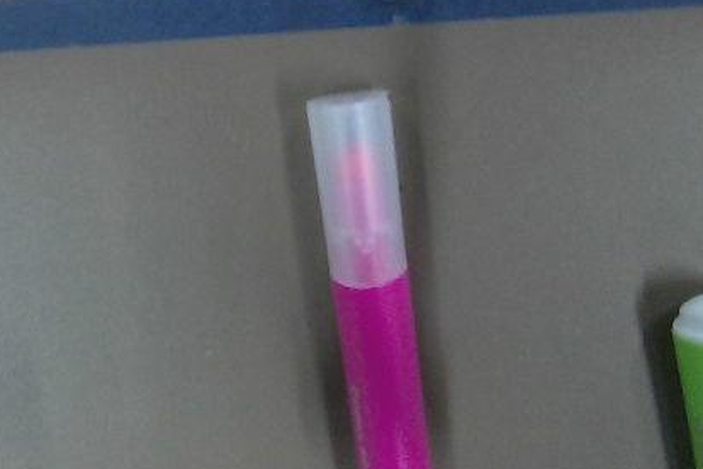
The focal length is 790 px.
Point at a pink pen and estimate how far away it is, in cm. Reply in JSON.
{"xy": [350, 123], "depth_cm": 14.7}
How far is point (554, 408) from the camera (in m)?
0.176
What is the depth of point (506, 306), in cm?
16.8
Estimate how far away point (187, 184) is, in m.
0.161
